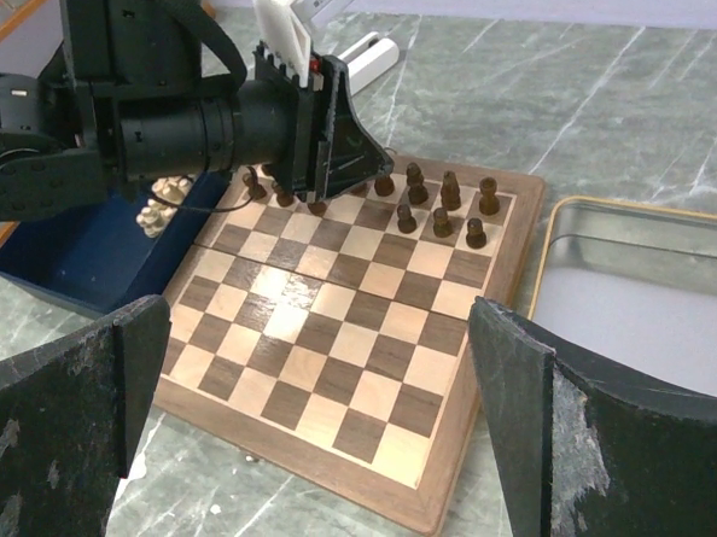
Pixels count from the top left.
Should the hand be moved left or right to match up with the dark pawn near x=404, y=216?
right
In the direction the gripper is pointing, how far off is the dark pawn near x=404, y=216?
8.3 in
how far is the board near x=319, y=371 in front of gripper along the direction its pointing
3.9 in
